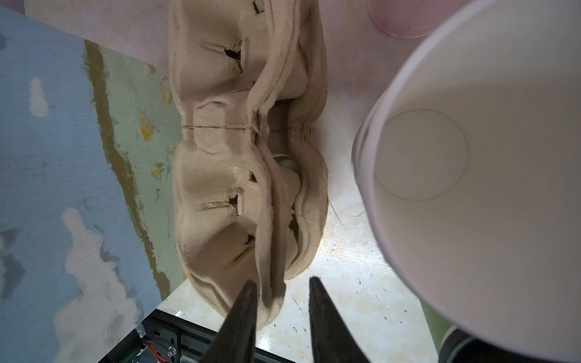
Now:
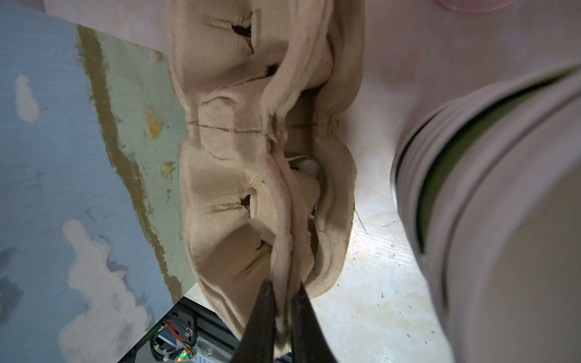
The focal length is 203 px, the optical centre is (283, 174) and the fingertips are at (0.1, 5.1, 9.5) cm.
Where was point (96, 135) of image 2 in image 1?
[95, 133]
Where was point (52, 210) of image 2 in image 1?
[54, 198]
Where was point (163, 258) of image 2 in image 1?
[152, 254]
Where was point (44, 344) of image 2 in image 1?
[42, 323]
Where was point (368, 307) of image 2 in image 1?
[348, 296]
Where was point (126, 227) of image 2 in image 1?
[118, 220]
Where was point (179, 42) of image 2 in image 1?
[179, 60]
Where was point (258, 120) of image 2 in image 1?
[245, 119]
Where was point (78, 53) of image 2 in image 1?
[84, 63]
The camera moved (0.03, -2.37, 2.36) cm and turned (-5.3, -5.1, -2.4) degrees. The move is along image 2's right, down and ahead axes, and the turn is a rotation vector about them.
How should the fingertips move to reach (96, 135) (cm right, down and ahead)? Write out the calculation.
In image 1: (95, 133)
Lens distortion: small
With the camera's turn undone = (95, 133) rotated by (5.3, 5.1, 2.4) degrees = (124, 110)
Parallax in x = 124 - 96 = 28 px
Pixels from centre = 124 - 283 = -159 px
Depth = (focal length * move right - pixels from centre * move ahead) / parallax = (203 * 0.03 - (-159) * 2.36) / 28 = (6.09 - (-375.24)) / 28 = 381.33 / 28 = 13.6 cm
Right of the camera = (x - centre x) * depth / focal length = (96 - 283) * 13.6 / 203 = -12.5 cm
Down from the camera = (y - centre y) * depth / focal length = (135 - 174) * 13.6 / 203 = -2.6 cm
From the fingertips = (right, down, depth) - fingertips = (-12.5, -2.6, 13.6) - (0.1, 5.1, 9.5) = (-12.6, -7.7, 4.1) cm
Between the fingers? no
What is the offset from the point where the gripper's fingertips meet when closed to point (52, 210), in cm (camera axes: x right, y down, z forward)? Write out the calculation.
In image 1: (54, 198)
Lens distortion: small
With the camera's turn undone = (54, 198) rotated by (5.3, 5.1, 2.4) degrees = (92, 169)
Parallax in y = 169 - 210 = -41 px
Pixels from centre = 169 - 174 = -5 px
Depth = (focal length * move down - pixels from centre * move ahead) / parallax = (203 * (-2.37) - (-5) * 2.36) / (-41) = (-481.11 - (-11.8)) / (-41) = -469.31 / (-41) = 11.4 cm
Right of the camera = (x - centre x) * depth / focal length = (52 - 283) * 11.4 / 203 = -13.0 cm
Down from the camera = (y - centre y) * depth / focal length = (210 - 174) * 11.4 / 203 = 2.0 cm
From the fingertips = (right, down, depth) - fingertips = (-13.0, 2.0, 11.4) - (0.1, 5.1, 9.5) = (-13.1, -3.1, 1.9) cm
Between the fingers? no
